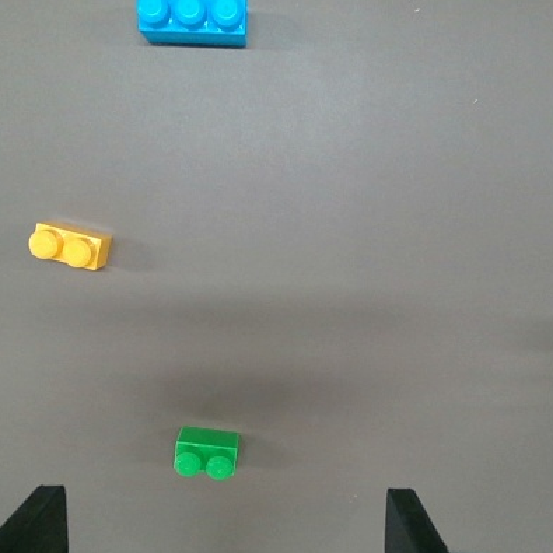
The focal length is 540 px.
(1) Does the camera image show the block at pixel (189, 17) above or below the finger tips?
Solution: above
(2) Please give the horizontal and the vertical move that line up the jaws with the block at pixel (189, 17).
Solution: 0.053 m left, 0.273 m up
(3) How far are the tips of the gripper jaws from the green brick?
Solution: 0.402 m
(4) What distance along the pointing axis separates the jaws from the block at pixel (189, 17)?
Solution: 0.322 m
